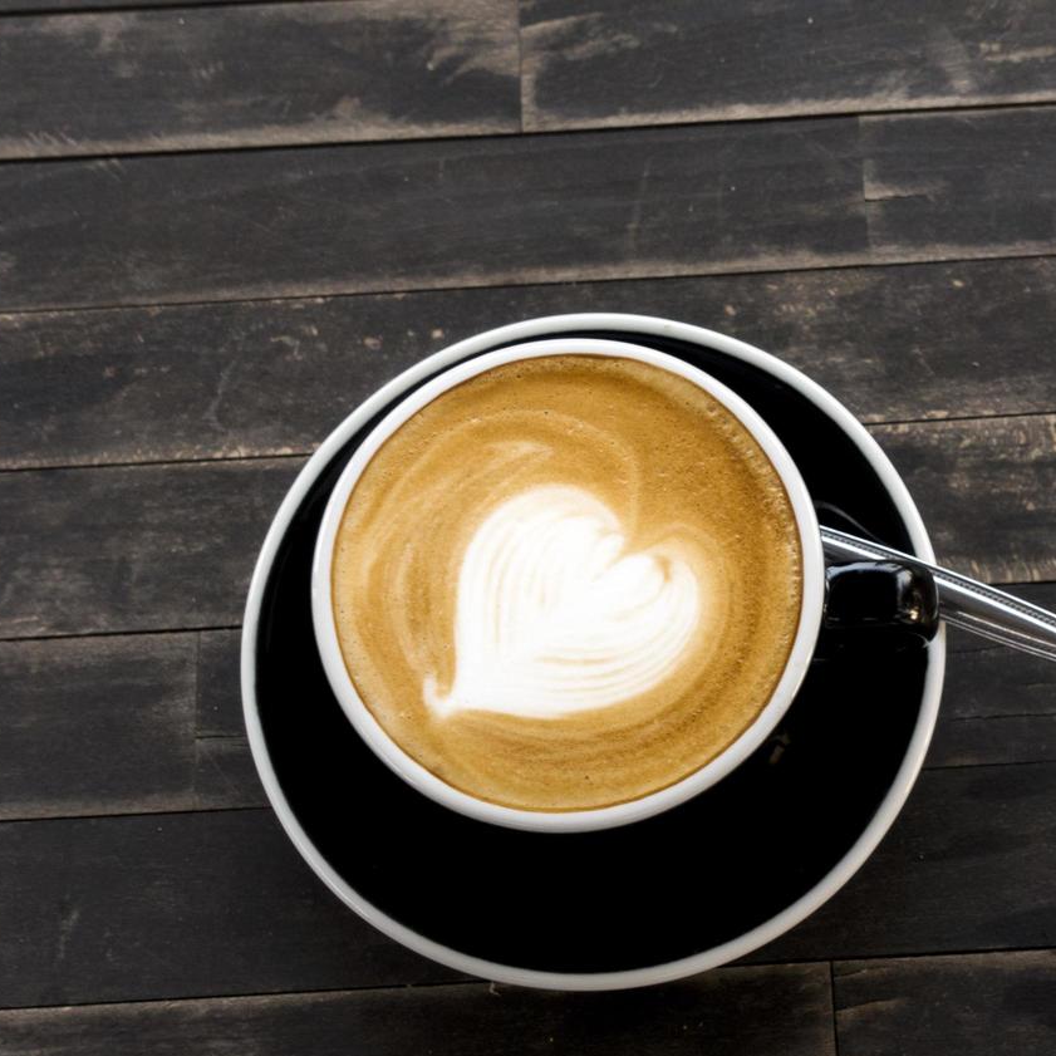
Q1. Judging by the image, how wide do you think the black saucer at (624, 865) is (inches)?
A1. Probably around 5.3 in.

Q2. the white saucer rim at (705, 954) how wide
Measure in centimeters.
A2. It measures about 14.8 cm.

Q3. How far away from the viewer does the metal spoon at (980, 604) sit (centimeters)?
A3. Looks like 45.1 cm.

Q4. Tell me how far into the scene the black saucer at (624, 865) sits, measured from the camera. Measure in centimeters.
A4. It's about 43.9 cm away.

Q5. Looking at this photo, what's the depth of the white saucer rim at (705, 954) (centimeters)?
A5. Roughly 44.2 cm from the viewpoint.

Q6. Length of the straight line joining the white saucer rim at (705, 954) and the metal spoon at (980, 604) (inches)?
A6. About 3.7 in.

